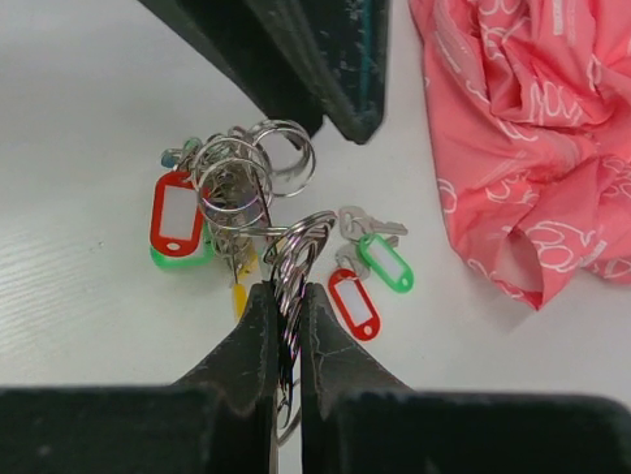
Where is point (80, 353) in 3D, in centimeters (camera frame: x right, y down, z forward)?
(-12.1, 6.0, 25.5)

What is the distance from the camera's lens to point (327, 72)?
0.417 feet

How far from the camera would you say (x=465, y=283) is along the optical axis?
14.55 inches

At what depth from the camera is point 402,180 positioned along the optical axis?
37.5cm

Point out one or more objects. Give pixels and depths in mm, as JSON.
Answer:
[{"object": "green tag", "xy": [387, 261], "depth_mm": 344}, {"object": "red tag", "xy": [354, 302], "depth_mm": 327}]

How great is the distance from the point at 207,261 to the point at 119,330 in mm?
60

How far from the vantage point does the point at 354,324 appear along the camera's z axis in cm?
32.3

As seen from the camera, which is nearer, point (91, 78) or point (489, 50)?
point (91, 78)

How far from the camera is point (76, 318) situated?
259 millimetres

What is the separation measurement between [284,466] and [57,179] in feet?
0.818

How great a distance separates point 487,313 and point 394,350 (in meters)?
0.085

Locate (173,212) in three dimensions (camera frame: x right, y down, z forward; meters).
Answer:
(-0.059, -0.010, 0.210)

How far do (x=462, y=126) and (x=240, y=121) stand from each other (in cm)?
17.1

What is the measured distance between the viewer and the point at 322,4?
0.399 ft

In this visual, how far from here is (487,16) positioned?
37.8 cm

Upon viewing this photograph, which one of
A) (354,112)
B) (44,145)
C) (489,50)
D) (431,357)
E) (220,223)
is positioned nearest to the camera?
(354,112)

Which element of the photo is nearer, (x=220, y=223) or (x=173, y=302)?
(x=220, y=223)

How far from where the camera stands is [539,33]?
1.178 ft
